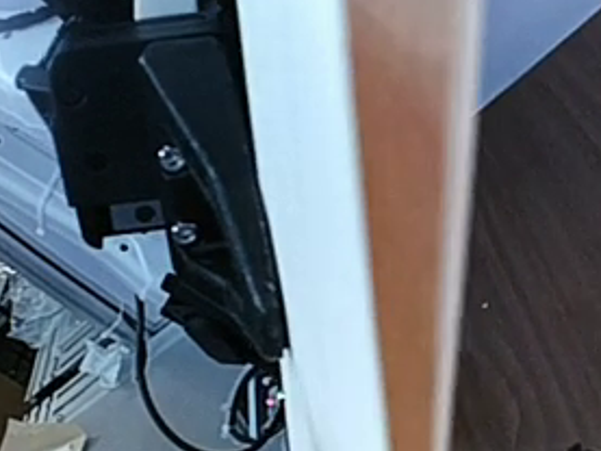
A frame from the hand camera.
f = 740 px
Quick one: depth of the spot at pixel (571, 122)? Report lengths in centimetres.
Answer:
53.3
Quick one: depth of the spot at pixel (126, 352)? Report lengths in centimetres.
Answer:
82.9
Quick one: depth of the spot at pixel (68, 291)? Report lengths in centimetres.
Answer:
79.2
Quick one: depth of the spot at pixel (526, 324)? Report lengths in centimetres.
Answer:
46.0
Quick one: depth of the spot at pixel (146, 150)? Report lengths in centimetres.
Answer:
19.0
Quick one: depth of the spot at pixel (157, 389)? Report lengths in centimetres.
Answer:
75.6
